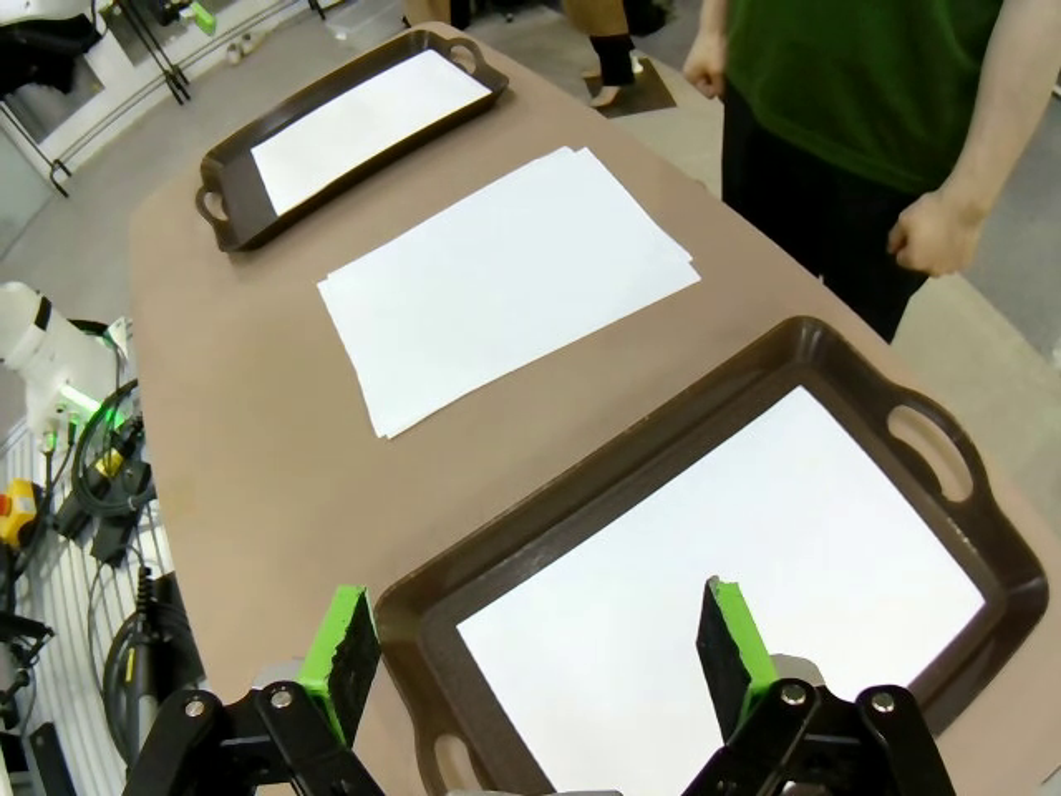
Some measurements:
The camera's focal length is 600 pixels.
How much distance separates the camera from the tray located at (421,609)? Answer in a sentence. The scene depth at the tray located at (421,609) is 38.3 cm.
longest dimension the sheet located at (551,252)
Answer in a sentence. The physical length of the sheet located at (551,252) comes to roughly 29.8 cm.
How much distance separates the camera from the paper located at (786,513)? Answer in a sentence. From where the picture was taken, the paper located at (786,513) is about 36.6 cm away.
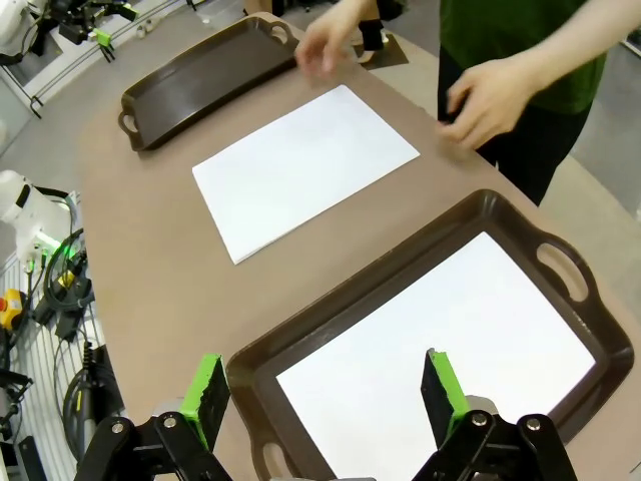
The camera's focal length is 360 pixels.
How much distance separates the camera from the paper located at (272,180)? Answer in a sentence. The scene depth at the paper located at (272,180) is 51.9 cm.
longest dimension the paper located at (272,180)
Answer in a sentence. The physical length of the paper located at (272,180) comes to roughly 29.6 cm.
How much distance separates the camera from the tray located at (245,54)? Answer in a sentence. From where the picture was taken, the tray located at (245,54) is about 70.9 cm away.
